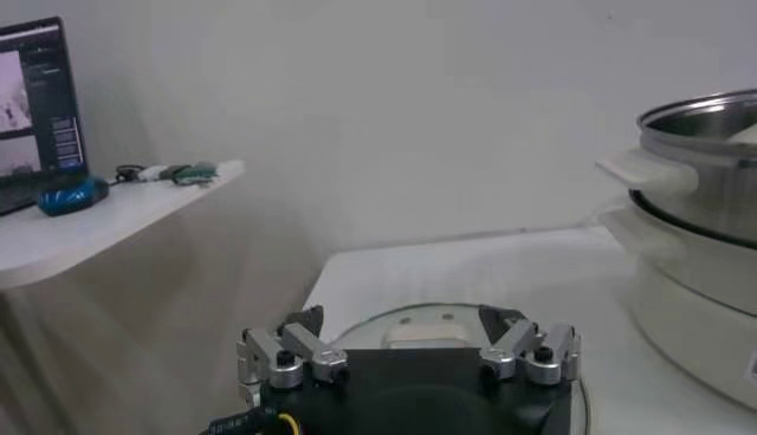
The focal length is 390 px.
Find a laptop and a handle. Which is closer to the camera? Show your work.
Laptop: at (43, 161), depth: about 60.3 cm
Handle: at (651, 174), depth: about 30.6 cm
Depths: 30.6 < 60.3
Answer: handle
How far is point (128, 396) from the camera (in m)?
0.94
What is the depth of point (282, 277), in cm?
77.8
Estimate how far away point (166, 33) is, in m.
0.65
